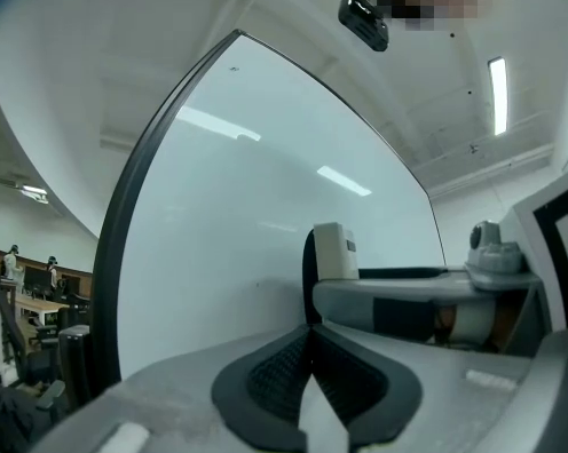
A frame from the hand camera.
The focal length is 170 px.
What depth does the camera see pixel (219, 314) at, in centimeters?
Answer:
about 13.2 centimeters
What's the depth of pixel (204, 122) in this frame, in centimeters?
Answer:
about 16.7 centimeters
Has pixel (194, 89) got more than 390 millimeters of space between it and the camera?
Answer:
no
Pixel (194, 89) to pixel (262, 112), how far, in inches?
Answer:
about 3.7 inches
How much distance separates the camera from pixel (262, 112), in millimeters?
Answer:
about 221 millimeters
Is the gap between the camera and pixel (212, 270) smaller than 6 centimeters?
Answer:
no
